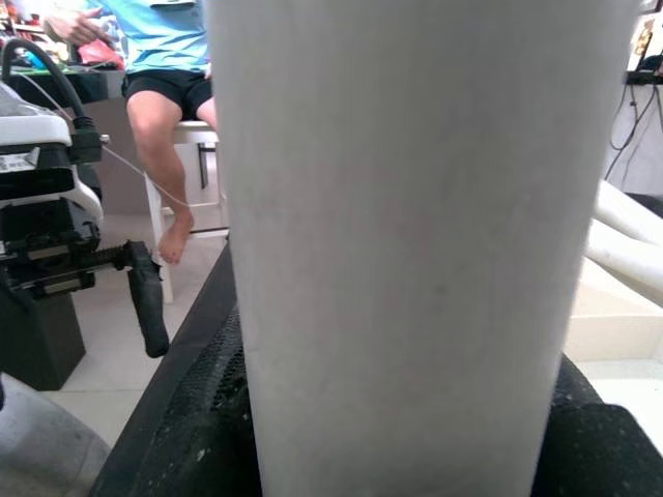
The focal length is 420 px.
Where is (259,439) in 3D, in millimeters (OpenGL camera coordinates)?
(-11, -28, -61)

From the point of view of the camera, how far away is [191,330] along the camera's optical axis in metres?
0.265

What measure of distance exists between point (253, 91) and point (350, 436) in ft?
0.159

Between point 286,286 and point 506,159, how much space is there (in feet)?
0.107

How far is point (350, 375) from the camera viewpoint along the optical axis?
0.058 metres

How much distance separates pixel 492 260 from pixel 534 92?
2.1cm

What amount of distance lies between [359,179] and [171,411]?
0.043 metres

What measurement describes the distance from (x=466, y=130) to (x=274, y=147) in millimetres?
24

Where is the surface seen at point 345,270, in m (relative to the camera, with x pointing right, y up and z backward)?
(0.002, -0.003, -0.055)

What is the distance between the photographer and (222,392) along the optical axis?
62mm

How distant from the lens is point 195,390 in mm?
62

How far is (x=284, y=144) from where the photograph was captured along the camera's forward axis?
54mm

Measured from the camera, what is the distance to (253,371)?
0.204ft

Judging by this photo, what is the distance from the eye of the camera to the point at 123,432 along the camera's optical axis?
21.2cm

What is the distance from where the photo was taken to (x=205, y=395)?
6.1cm

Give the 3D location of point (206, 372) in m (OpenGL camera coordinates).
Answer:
(-0.019, -0.019, -0.065)

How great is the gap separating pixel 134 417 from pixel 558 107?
23.7 centimetres

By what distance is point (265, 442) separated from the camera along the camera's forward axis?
6.0cm
